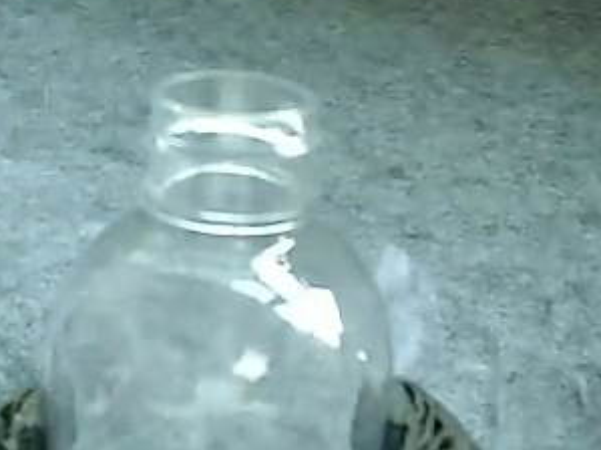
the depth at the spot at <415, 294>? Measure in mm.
approximately 250 millimeters

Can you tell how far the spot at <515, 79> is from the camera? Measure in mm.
approximately 328 millimeters

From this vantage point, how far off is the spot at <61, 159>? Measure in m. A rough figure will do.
approximately 0.27 meters

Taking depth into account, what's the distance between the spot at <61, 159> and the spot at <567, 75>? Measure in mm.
approximately 182 millimeters

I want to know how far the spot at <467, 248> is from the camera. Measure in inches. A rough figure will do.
approximately 10 inches

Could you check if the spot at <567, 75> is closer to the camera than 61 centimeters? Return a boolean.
true

